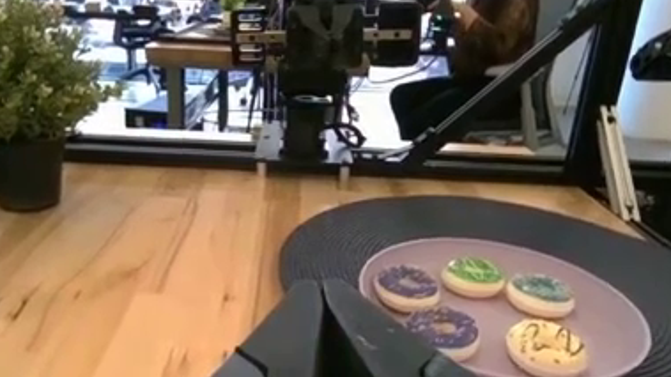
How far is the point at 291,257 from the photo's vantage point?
519 mm

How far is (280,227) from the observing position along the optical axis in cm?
59.2

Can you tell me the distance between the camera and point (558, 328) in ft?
1.335

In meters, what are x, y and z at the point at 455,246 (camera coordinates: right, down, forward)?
(0.105, 0.052, 0.520)

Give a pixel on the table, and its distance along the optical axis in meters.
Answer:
(126, 284), 0.456 meters

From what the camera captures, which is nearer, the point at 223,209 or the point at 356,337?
the point at 356,337

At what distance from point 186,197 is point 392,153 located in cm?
29.1

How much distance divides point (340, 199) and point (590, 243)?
0.870 ft

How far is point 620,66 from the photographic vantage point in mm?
761

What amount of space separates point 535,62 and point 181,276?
0.518 meters

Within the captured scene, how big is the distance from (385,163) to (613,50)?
0.310 meters

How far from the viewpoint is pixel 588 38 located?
30.33 inches

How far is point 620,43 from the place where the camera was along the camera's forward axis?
75.2cm

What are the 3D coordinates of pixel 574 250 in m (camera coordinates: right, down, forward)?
(0.230, 0.061, 0.584)

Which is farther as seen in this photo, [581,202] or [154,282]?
[581,202]

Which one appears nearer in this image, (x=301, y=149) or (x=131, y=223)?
(x=131, y=223)

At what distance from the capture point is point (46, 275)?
45.9 cm

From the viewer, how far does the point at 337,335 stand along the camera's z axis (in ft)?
0.277
